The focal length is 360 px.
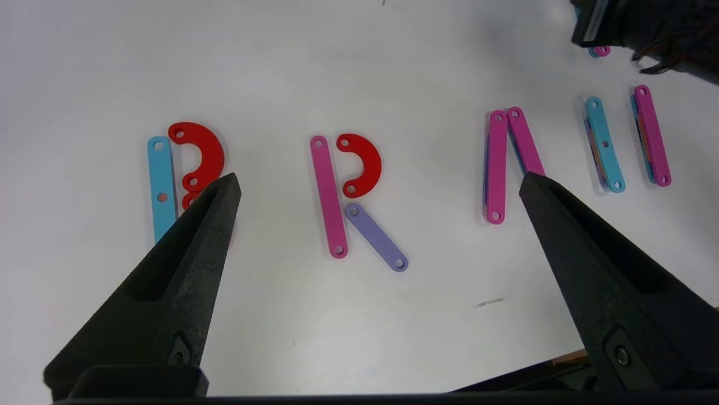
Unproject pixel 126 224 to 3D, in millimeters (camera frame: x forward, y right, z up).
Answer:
(343, -219, -24)

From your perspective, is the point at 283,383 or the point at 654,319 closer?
the point at 654,319

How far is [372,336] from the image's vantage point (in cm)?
36.1

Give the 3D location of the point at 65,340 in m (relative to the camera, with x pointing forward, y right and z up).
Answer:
(0.320, -0.259, -0.125)

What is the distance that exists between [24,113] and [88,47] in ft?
0.289

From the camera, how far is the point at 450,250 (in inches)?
15.26

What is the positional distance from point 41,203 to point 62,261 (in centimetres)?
5.8

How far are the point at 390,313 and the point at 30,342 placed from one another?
32.5 cm

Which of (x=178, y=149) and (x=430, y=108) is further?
(x=430, y=108)

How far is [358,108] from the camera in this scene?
399mm

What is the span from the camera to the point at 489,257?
39.3 centimetres

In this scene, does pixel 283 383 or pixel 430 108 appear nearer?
pixel 283 383

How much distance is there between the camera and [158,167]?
0.345 metres

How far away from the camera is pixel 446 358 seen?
1.207 feet

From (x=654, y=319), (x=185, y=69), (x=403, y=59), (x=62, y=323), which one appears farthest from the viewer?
(x=403, y=59)

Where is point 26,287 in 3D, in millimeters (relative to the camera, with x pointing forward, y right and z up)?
(322, -296, -78)

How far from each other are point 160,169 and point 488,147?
342 millimetres

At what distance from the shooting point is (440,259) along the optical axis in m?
0.384

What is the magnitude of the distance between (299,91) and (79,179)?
9.08 inches

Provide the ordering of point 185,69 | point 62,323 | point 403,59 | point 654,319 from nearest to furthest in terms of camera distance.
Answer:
point 654,319
point 62,323
point 185,69
point 403,59

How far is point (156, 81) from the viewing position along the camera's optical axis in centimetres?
37.1

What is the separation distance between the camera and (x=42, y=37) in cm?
36.1

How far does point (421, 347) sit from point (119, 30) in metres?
0.452
